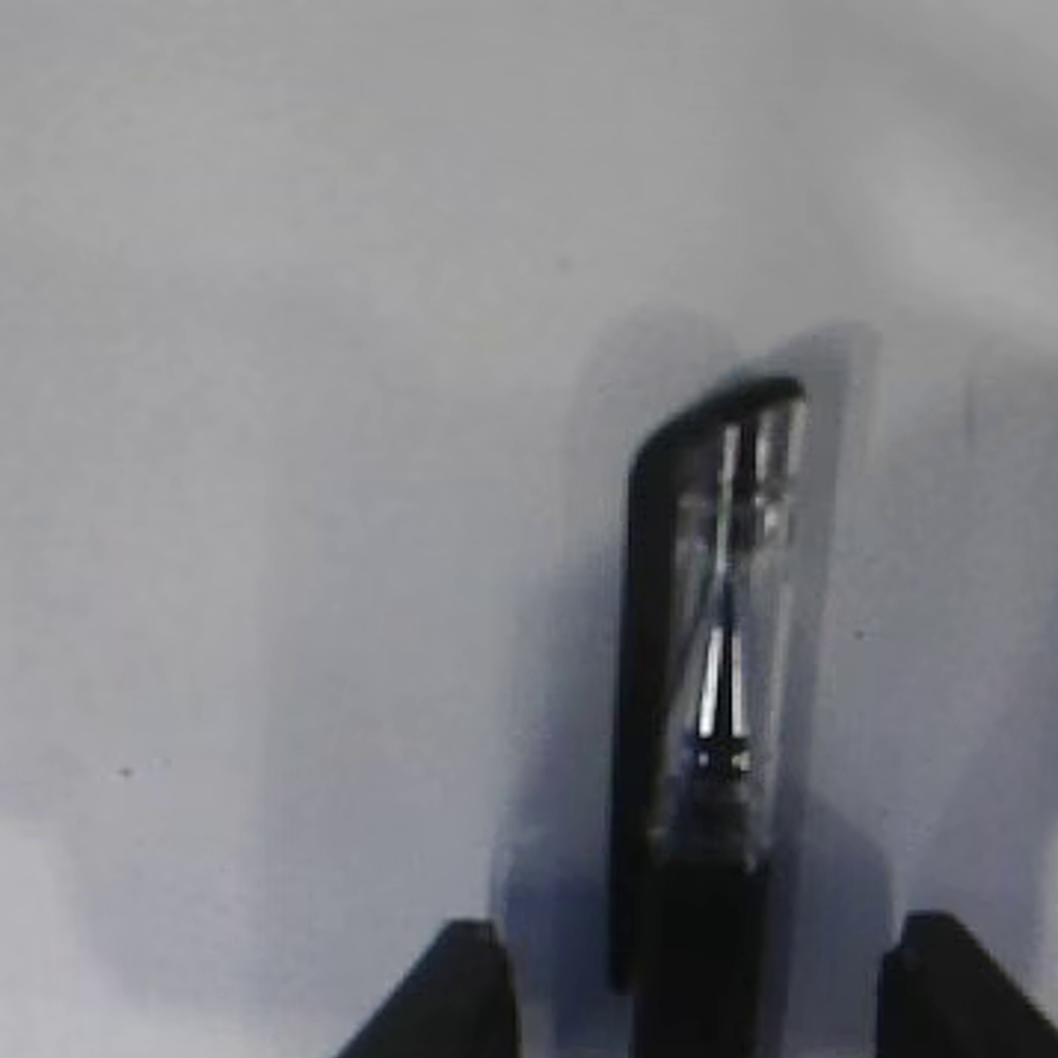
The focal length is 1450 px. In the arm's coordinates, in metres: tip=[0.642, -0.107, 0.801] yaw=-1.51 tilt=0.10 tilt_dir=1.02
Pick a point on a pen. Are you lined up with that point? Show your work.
Pen: at (709, 860)
Going straight down, the gripper lands at: (685, 959)
Gap right in the image ~ 0.003 m
Gap up in the image ~ 0.011 m
Image right, in the arm's axes = (cos(yaw), sin(yaw)) = (cos(-1.51), sin(-1.51)) = (0.061, -0.998)
Image up, in the arm's axes = (-sin(yaw), cos(yaw)) = (0.998, 0.061)
Move = gap right * image right + gap up * image up = 0.003 * (0.061, -0.998) + 0.011 * (0.998, 0.061) = (0.011, -0.002) m
Target = tip + move = (0.642, -0.107) + (0.011, -0.002) = (0.653, -0.109) m
Distance to move = sqrt(0.011**2 + (-0.002)**2) = 0.011 m
Lined up (within 0.02 m)? 0.011 < 0.02, so yes
